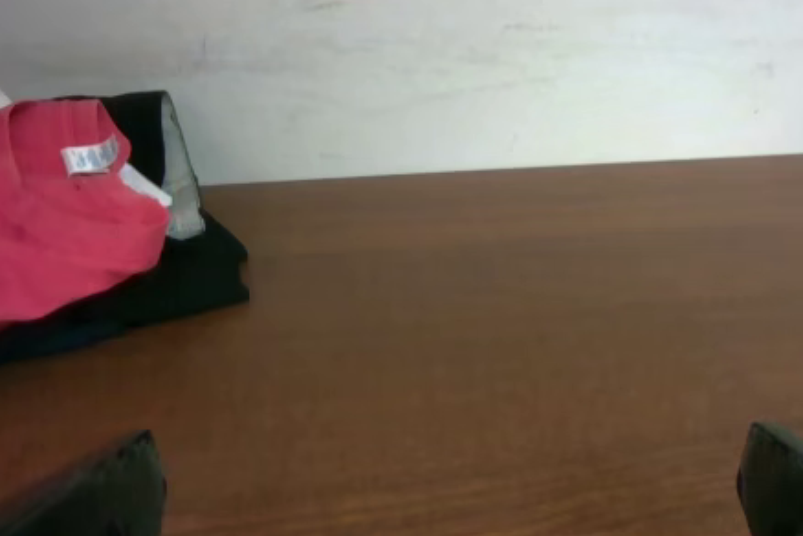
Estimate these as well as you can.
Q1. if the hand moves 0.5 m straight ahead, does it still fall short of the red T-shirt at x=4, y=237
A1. No.

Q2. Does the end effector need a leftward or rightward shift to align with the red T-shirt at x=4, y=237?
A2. Left.

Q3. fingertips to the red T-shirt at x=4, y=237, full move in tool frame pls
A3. 0.263 m left; 0.073 m down; 0.239 m forward.

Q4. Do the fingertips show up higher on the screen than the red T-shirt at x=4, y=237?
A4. No.

